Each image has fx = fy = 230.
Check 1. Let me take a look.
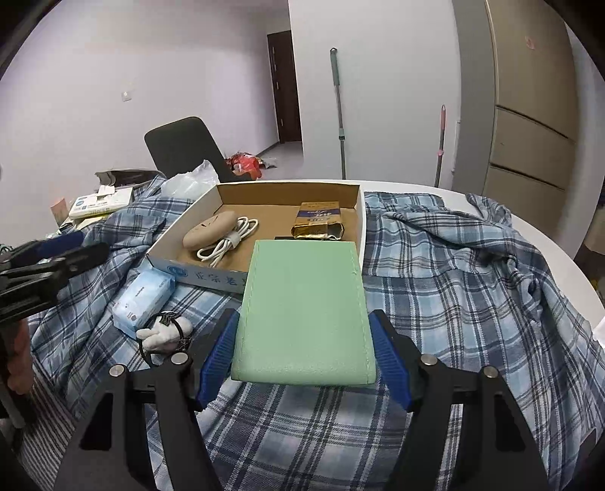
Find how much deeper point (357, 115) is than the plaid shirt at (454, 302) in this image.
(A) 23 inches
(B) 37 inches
B
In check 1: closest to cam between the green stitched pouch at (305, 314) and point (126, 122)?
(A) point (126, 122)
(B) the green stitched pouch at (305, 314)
B
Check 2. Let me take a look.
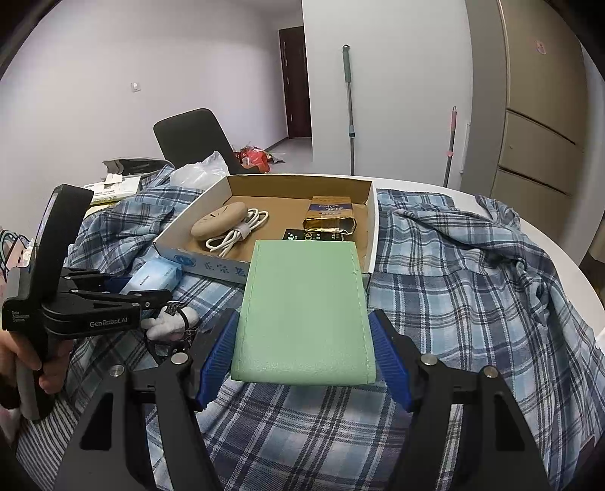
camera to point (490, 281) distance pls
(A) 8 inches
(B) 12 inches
A
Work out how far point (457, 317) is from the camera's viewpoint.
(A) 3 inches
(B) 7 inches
B
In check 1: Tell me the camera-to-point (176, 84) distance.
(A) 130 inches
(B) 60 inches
B
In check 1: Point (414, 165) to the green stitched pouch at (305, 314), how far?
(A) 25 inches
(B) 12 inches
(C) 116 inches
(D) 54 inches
D
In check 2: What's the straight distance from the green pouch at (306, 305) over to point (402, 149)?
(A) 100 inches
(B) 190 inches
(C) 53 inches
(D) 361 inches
C
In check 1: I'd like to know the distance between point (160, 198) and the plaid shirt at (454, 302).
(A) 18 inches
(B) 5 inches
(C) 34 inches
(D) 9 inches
A
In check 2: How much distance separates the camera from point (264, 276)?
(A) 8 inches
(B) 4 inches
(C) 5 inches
C
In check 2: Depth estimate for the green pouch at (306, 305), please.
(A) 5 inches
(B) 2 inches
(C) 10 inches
A
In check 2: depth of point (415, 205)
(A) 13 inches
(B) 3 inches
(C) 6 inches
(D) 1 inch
A
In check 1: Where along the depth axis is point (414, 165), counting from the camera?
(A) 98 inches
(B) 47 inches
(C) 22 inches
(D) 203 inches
B
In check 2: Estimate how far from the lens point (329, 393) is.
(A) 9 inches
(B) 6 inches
B
